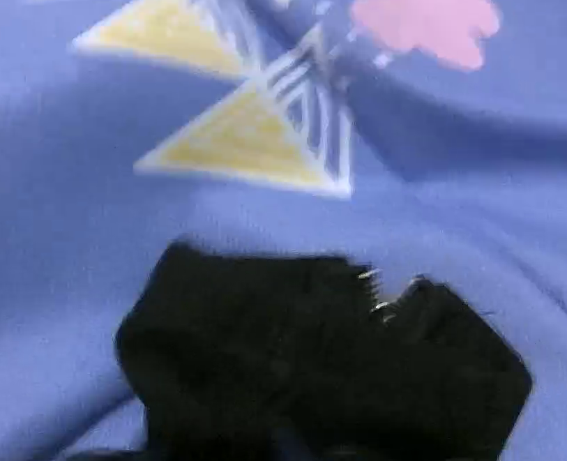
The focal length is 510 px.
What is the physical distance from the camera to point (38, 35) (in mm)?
162

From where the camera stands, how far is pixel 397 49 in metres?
0.191

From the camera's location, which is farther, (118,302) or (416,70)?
(416,70)

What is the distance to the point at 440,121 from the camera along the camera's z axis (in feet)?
0.603

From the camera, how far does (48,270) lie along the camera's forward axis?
152 millimetres

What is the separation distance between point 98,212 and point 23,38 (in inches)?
2.75

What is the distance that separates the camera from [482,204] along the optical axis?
0.164m

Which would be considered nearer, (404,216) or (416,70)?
(404,216)

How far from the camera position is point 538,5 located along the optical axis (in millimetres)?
201

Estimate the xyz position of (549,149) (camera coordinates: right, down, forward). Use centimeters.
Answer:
(9.7, -3.2, 17.4)

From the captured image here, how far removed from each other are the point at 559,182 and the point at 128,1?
0.165 meters

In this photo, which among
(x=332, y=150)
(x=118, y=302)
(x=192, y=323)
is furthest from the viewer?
(x=332, y=150)

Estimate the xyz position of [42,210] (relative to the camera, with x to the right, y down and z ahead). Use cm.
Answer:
(-7.7, -0.8, 15.7)

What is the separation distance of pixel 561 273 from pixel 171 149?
13.4 centimetres

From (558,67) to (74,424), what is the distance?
0.221 m

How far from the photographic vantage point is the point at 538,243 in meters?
0.154

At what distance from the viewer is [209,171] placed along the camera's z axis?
0.575ft

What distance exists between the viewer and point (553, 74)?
188mm

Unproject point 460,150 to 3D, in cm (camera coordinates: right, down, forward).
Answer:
(6.2, -2.9, 17.7)

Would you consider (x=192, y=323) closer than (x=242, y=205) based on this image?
Yes

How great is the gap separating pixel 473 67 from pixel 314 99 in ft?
0.213

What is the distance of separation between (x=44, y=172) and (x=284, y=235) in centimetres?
8.1

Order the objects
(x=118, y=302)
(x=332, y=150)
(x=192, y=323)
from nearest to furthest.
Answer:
(x=192, y=323)
(x=118, y=302)
(x=332, y=150)
